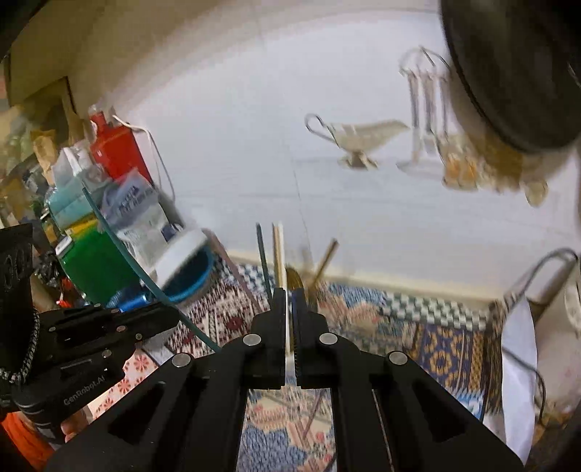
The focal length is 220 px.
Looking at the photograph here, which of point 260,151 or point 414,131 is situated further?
point 260,151

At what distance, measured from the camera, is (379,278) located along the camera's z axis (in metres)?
0.385

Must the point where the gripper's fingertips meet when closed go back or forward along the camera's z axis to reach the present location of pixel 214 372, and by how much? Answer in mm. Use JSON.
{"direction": "back", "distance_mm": 71}

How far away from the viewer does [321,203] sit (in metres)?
0.347

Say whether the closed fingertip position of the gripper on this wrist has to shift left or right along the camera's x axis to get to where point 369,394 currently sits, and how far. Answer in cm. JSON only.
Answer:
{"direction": "right", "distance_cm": 2.3}

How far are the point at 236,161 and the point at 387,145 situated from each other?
24.5 centimetres

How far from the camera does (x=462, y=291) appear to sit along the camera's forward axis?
0.306m

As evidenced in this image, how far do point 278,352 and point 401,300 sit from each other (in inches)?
14.60

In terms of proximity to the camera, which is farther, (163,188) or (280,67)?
(163,188)

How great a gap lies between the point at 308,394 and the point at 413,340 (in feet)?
0.651

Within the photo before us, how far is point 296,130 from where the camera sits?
28.3 cm

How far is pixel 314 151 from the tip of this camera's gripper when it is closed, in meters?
0.233

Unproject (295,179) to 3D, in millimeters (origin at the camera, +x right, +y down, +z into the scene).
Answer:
(17, -94, 338)

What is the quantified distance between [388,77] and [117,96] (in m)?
0.604

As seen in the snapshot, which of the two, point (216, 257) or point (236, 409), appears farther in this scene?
point (216, 257)

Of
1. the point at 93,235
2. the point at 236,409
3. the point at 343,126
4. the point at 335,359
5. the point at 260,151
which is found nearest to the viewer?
the point at 236,409

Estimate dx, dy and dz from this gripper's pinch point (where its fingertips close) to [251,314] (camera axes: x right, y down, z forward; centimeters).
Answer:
(-6.7, 11.6, 30.5)

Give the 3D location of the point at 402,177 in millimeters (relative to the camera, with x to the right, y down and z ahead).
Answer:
(157, -83, 258)

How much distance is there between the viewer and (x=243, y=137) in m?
0.327

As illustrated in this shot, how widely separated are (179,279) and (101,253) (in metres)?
0.208

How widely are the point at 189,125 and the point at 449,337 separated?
610 mm

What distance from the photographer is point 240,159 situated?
359 millimetres

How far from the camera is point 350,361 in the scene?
0.212 ft

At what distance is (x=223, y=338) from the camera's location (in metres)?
0.400

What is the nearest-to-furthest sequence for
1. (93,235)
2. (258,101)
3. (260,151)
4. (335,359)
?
(335,359), (258,101), (260,151), (93,235)

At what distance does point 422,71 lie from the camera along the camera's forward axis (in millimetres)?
159

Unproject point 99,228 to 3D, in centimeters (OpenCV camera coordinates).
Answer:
(-38.1, -2.3, 34.7)
